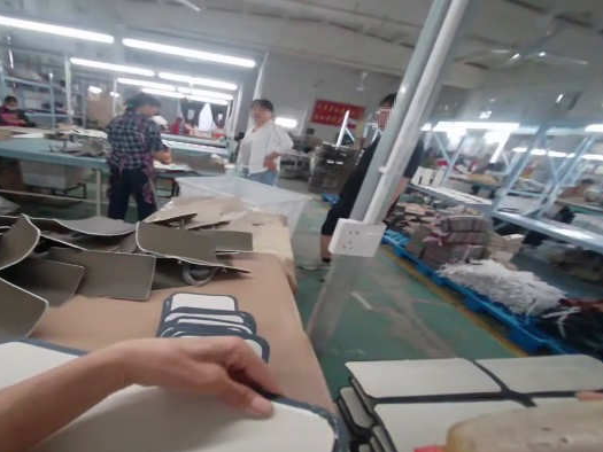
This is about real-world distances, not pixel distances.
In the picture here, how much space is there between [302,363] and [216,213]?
1.065 m

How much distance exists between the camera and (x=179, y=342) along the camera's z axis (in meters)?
0.221

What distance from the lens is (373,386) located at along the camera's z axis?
0.739m

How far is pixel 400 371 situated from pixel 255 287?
487 mm

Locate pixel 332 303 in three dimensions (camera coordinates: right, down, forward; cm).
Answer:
(6.9, 23.4, 81.1)

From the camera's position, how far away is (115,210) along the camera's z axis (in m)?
3.208

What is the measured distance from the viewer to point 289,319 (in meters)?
0.925

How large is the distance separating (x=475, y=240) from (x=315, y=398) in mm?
3014

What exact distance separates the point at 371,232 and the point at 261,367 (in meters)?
0.497

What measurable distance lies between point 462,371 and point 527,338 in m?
2.039

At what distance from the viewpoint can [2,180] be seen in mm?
3429

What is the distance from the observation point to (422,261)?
3.629 m

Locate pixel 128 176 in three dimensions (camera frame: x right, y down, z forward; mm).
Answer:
(-1390, -537, 2812)

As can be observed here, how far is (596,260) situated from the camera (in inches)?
159.24

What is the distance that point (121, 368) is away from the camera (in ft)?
0.655

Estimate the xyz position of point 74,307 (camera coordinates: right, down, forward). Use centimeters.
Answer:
(-54.5, 25.9, 78.7)

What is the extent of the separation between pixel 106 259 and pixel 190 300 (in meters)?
0.296

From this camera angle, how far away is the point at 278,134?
2.869 meters
